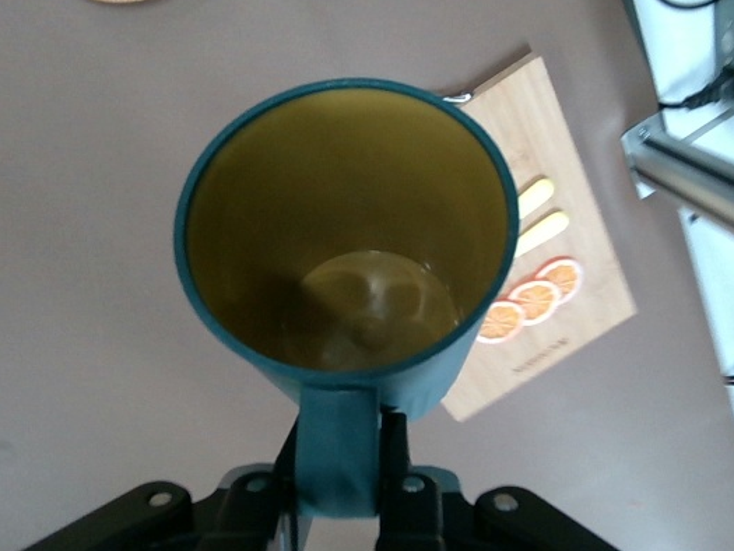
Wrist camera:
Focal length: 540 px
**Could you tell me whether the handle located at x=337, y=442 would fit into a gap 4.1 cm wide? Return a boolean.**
True

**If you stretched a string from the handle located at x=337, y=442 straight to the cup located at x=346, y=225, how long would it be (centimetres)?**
8.8 cm

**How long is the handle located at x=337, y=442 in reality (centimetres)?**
2.8 cm

